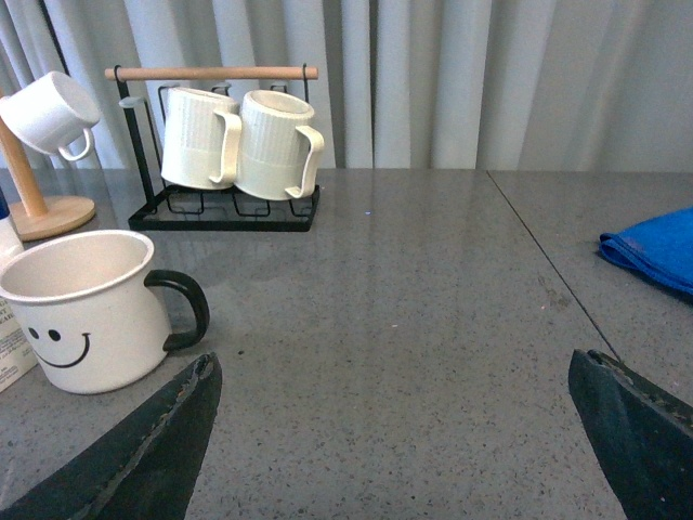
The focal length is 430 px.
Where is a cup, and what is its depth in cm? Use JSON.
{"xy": [81, 309], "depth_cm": 24.6}
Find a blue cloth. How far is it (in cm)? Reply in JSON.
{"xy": [655, 249], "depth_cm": 40.8}
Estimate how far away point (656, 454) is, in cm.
7.5
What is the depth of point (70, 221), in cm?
50.2
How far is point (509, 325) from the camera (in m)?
0.349
